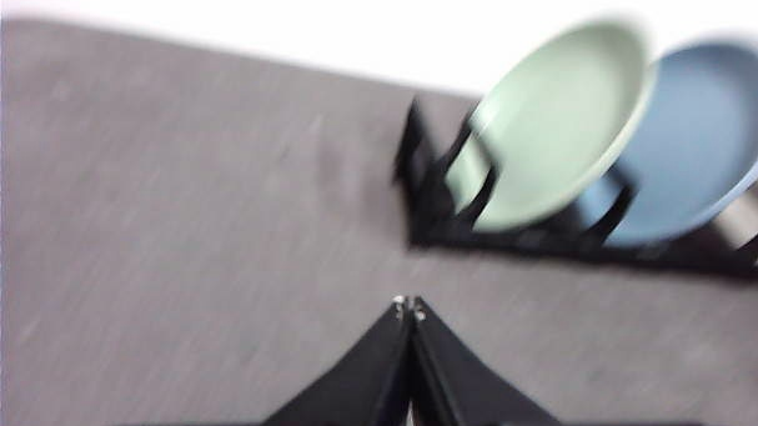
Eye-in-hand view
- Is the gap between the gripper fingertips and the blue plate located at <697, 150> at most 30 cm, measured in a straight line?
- no
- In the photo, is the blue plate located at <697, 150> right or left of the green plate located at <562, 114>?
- right
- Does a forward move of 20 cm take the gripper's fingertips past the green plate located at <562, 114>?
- no
